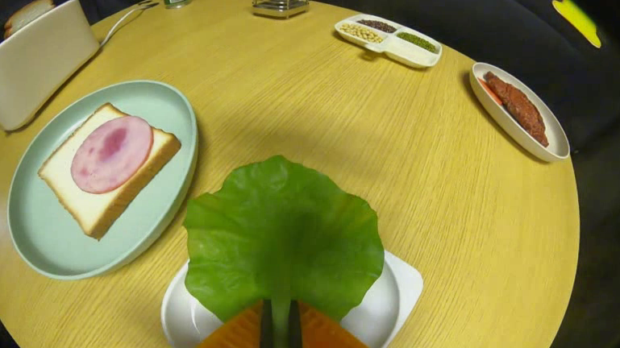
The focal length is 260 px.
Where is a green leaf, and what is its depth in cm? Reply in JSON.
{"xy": [282, 232], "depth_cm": 14.0}
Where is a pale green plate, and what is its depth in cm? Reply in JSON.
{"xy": [71, 256], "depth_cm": 15.6}
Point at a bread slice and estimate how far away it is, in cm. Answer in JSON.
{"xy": [96, 208], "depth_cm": 16.1}
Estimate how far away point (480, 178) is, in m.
0.207
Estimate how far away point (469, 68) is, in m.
0.303
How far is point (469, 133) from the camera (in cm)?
23.2
